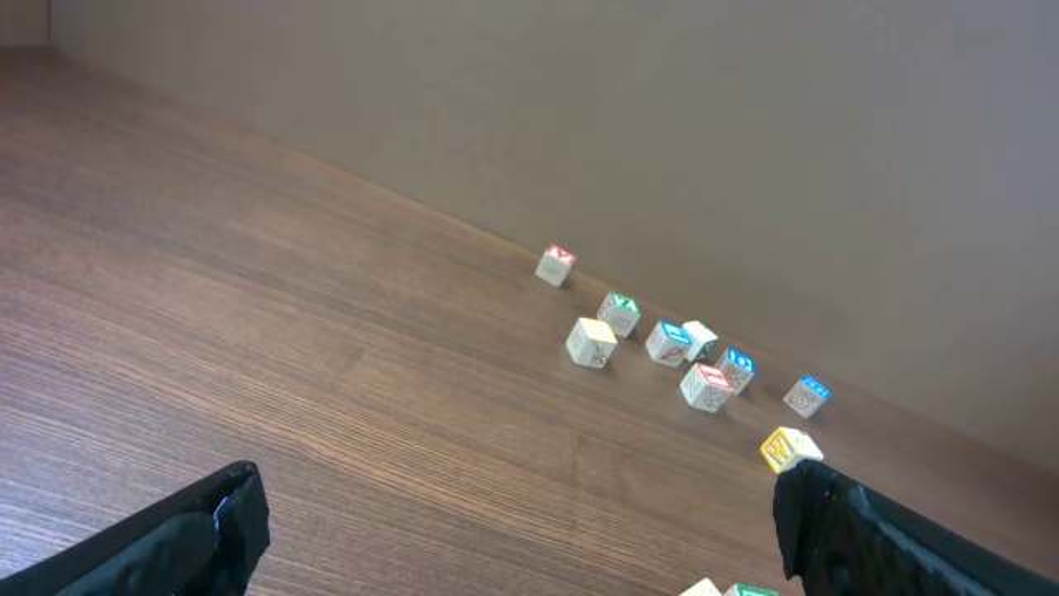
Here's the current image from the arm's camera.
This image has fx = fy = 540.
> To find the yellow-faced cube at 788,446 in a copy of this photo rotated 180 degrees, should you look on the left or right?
left
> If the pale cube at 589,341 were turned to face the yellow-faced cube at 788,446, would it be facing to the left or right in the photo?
right
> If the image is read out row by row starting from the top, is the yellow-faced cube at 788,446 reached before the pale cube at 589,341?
no
